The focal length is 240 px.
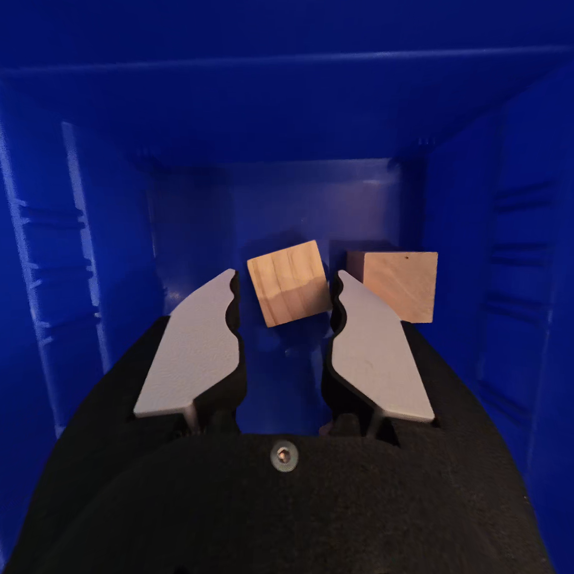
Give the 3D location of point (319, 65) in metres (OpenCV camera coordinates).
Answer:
(0.011, -0.077, 0.083)

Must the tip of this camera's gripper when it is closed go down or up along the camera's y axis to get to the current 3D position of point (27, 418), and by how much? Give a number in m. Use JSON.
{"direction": "down", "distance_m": 0.058}

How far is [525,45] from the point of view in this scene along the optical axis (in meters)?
0.077

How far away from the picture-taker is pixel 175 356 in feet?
0.246

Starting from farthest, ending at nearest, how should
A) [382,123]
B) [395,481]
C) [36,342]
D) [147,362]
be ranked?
[382,123] → [36,342] → [147,362] → [395,481]

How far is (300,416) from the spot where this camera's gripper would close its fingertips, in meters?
0.115

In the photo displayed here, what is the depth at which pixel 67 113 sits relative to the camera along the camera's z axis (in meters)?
0.101

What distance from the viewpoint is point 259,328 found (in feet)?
0.570

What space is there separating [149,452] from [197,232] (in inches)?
5.33

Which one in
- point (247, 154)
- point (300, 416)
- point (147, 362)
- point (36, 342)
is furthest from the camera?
point (300, 416)

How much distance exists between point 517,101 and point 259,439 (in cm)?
15.6

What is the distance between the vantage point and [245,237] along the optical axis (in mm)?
163

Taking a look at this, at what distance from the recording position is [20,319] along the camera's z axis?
0.089 m

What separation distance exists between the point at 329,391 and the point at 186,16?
0.114 meters

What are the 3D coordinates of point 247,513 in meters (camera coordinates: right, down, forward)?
(-0.007, 0.039, 0.042)

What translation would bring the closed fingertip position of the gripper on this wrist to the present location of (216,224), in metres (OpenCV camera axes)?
(-0.046, -0.034, 0.018)

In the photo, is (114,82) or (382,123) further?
(382,123)

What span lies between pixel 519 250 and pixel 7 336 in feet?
0.661

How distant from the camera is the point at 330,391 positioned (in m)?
0.073

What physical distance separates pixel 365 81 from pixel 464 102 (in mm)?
49

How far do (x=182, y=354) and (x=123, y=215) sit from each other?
0.106m

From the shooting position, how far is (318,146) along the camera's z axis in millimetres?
139

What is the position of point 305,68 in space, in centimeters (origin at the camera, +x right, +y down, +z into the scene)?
(0.6, -7.6, 8.4)

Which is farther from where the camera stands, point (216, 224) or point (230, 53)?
point (216, 224)

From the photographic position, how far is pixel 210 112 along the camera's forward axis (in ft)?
0.348

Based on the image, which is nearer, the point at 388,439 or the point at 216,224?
the point at 388,439

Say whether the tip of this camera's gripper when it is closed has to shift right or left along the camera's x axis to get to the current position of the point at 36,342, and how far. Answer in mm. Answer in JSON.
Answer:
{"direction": "left", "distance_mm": 97}
